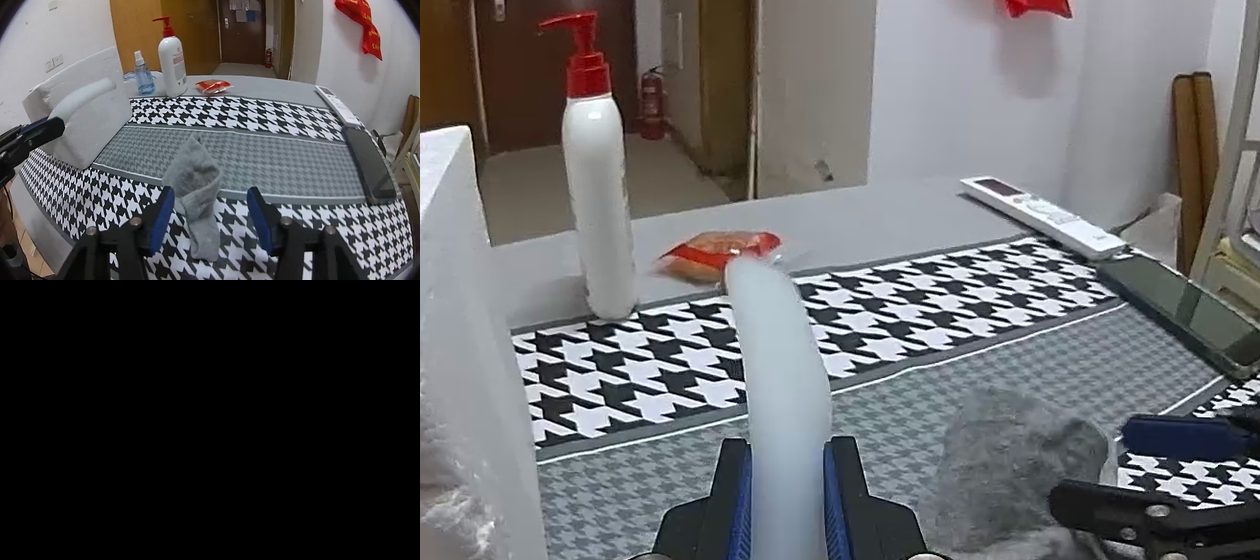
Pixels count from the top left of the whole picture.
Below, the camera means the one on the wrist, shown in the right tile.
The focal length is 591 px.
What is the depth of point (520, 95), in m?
3.346
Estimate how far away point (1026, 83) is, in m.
1.536
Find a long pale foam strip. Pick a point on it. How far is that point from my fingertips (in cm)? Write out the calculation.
Where the fingertips would meet: at (785, 456), depth ≈ 13.1 cm
Long pale foam strip: at (782, 393), depth ≈ 13.0 cm
Forward = object depth − fingertip depth = 13.0 − 13.1 = -0.1 cm
Right of the fingertips ≈ -0.1 cm
Down from the fingertips ≈ -1.5 cm
Total distance = √(forward² + right² + down²) = √((-0.1)² + (-0.1)² + (-1.5)²) = 1.5 cm
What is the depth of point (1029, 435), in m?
0.219
